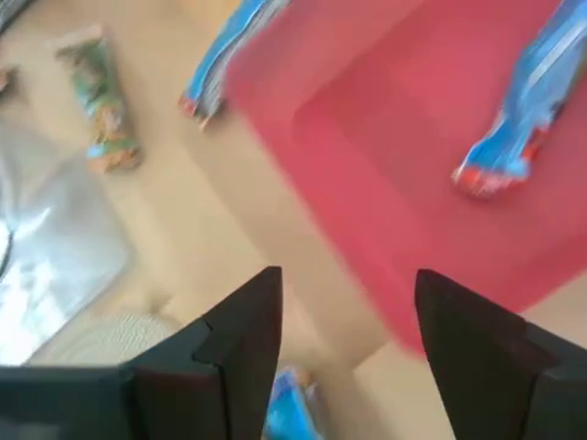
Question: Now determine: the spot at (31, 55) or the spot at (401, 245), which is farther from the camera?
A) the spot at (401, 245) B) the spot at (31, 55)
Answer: B

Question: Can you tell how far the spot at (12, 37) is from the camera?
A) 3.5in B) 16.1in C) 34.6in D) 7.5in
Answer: B

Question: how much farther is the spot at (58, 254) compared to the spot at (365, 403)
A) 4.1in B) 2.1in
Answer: A

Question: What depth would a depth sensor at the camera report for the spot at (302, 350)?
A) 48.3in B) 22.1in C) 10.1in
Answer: C

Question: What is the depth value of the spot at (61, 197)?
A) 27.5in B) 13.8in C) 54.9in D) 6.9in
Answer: B

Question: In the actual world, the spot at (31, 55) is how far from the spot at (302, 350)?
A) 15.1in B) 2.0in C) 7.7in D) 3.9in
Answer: A

